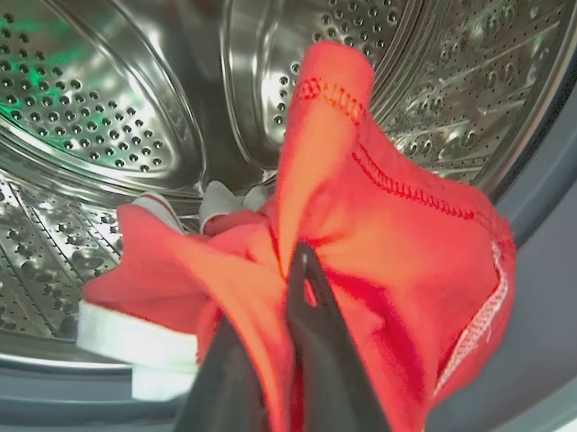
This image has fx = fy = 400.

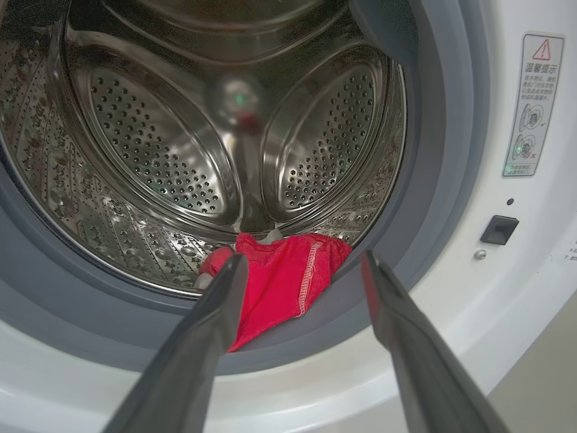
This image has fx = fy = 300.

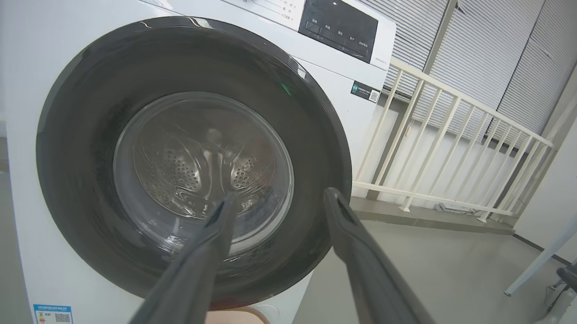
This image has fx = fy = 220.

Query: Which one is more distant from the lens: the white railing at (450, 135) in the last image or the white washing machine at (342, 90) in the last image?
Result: the white railing
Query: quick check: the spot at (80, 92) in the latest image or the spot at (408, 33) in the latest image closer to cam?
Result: the spot at (80, 92) in the latest image
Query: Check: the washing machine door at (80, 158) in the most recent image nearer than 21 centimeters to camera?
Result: no
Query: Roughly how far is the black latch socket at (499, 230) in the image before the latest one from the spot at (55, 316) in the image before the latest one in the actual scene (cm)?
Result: about 30.3 centimeters
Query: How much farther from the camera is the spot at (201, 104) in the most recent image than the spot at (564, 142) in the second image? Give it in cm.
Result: 20.7 centimeters
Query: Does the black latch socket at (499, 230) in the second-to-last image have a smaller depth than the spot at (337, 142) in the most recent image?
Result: yes
